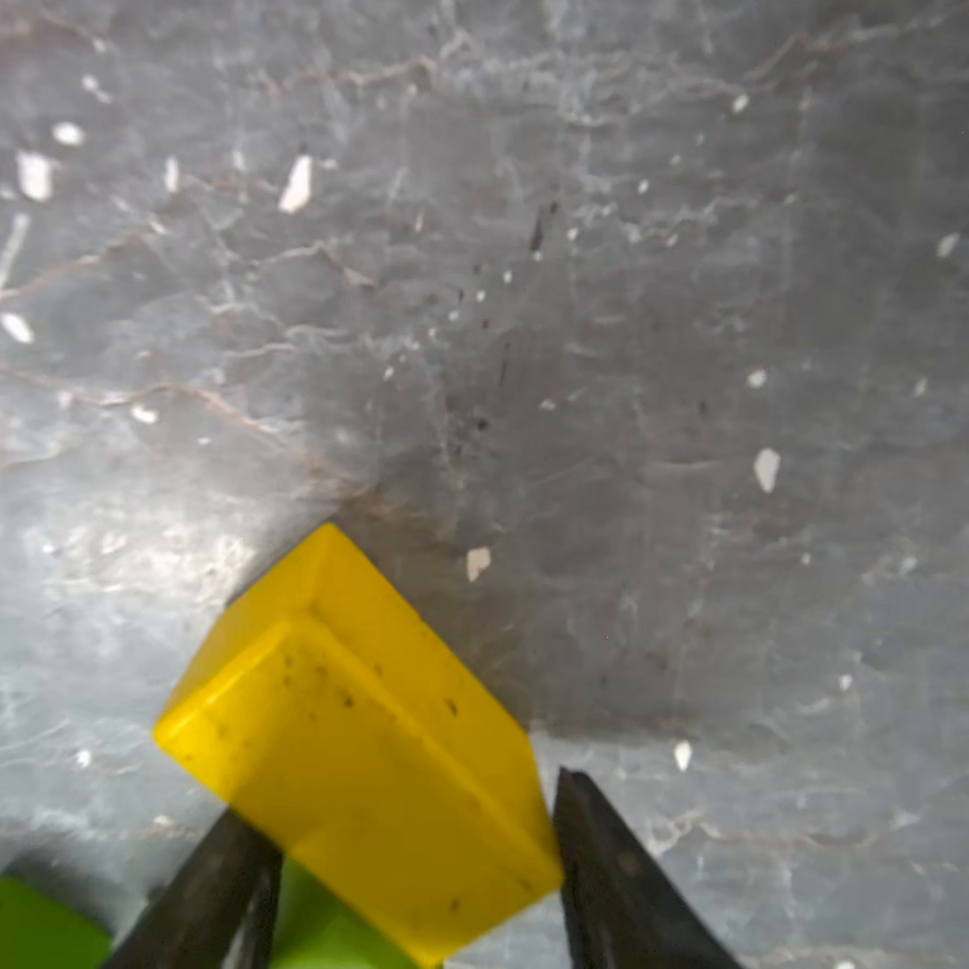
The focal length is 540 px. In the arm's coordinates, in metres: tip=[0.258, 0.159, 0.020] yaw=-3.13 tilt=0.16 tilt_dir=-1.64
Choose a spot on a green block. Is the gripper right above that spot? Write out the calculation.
Green block: at (16, 930)
Spot straight below the gripper: (434, 795)
Offset right in the picture ≈ -0.084 m
Offset up in the picture ≈ -0.037 m
Picture right, in the arm's axes = (cos(yaw), sin(yaw)) = (cos(-3.13), sin(-3.13)) = (-1.000, -0.012)
Picture up, in the arm's axes = (-sin(yaw), cos(yaw)) = (0.012, -1.000)
Move = offset right × picture right + offset up × picture up = -0.084 × (-1.000, -0.012) + (-0.037) × (0.012, -1.000) = (0.084, 0.038) m
Goal = tip + move = (0.258, 0.159) + (0.084, 0.038) = (0.342, 0.197) m
Length of the move = √(0.084² + 0.038²) = 0.092 m
Lined up (within 0.02 m)? 0.092 ≥ 0.02, so no
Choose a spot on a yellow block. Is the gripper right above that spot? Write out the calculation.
Yellow block: at (329, 718)
Spot straight below the gripper: (434, 795)
Offset right in the picture ≈ -0.014 m
Offset up in the picture ≈ 0.029 m
Picture right, in the arm's axes = (cos(yaw), sin(yaw)) = (cos(-3.13), sin(-3.13)) = (-1.000, -0.012)
Picture up, in the arm's axes = (-sin(yaw), cos(yaw)) = (0.012, -1.000)
Move = offset right × picture right + offset up × picture up = -0.014 × (-1.000, -0.012) + 0.029 × (0.012, -1.000) = (0.014, -0.029) m
Goal = tip + move = (0.258, 0.159) + (0.014, -0.029) = (0.272, 0.130) m
Length of the move = √(0.014² + (-0.029)²) = 0.032 m
Lined up (within 0.02 m)? 0.032 ≥ 0.02, so no
